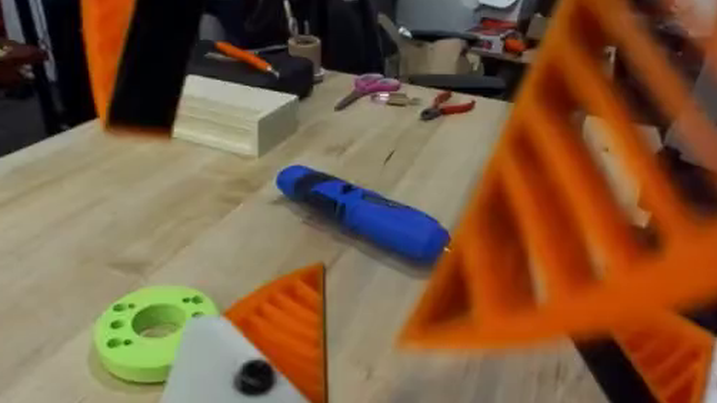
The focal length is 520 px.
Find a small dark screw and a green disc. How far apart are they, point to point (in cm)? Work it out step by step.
Small dark screw: pixel (254, 380), depth ≈ 12.9 cm
Green disc: pixel (140, 326), depth ≈ 38.9 cm
Gap across the image ≈ 12.0 cm
Depth gap = 38.9 - 12.9 = 26.0 cm
Total distance = sqrt(gap across the image^2 + depth gap^2) = sqrt(12.0^2 + 26.0^2) = 28.6 cm
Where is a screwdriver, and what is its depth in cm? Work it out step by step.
Location: (397, 226)
Edge pixels: (353, 231), (370, 191)
Apparent span = sqrt((370 - 353)^2 + (231 - 191)^2) = 43 px
Physical span ≈ 4.3 cm
Depth = focal length * physical span / apparent span = 520 * 4.3 / 43 = 52.0 cm
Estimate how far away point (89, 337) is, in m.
0.389
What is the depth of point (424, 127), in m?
0.788
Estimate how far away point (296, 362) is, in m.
0.149
